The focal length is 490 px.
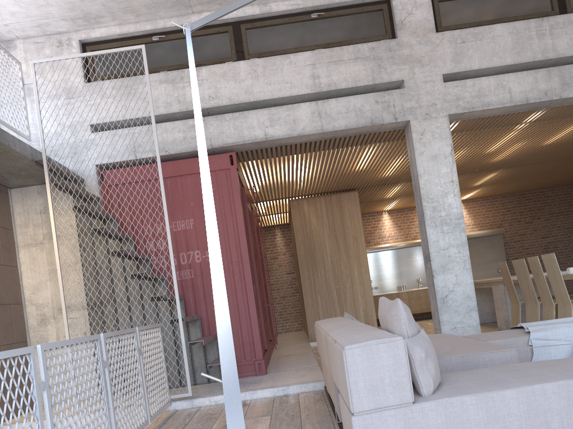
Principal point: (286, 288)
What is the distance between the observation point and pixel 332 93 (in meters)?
6.79

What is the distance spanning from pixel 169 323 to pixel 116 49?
10.6 feet

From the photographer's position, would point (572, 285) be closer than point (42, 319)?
No

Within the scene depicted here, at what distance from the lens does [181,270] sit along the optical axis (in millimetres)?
6745

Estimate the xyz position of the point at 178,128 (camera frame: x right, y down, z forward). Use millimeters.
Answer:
(-1474, -2175, 6678)

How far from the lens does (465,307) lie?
6584 mm

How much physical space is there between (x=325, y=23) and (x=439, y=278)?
3852mm

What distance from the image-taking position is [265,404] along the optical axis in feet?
17.1

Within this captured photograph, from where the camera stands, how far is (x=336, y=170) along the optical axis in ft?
28.9

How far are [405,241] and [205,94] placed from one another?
9178 millimetres

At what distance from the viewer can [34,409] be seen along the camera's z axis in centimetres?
276

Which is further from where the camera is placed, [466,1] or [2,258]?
[466,1]

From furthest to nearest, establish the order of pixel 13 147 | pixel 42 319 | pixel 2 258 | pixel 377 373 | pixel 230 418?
pixel 42 319 → pixel 2 258 → pixel 13 147 → pixel 230 418 → pixel 377 373

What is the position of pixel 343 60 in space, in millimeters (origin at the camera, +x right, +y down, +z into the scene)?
(773, -3103, 6676)

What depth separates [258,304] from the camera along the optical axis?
7769 millimetres

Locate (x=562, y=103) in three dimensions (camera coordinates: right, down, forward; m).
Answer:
(3.86, -2.59, 6.86)

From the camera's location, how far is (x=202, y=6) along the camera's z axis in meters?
6.58

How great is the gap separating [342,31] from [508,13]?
2.31 m

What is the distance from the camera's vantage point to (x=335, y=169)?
28.7 ft

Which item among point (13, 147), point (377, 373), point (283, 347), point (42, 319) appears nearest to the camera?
point (377, 373)

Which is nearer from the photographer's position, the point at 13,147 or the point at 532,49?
the point at 13,147

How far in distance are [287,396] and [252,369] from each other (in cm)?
131

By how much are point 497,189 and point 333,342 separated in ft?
39.1
